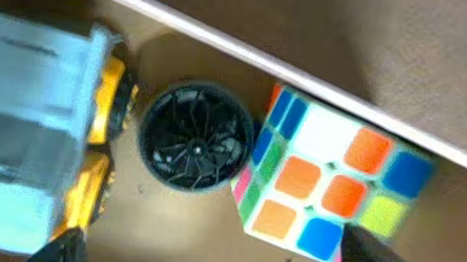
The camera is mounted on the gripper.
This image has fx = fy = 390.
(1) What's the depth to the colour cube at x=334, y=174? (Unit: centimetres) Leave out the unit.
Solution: 14.8
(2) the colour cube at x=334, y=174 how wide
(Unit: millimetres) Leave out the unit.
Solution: 64
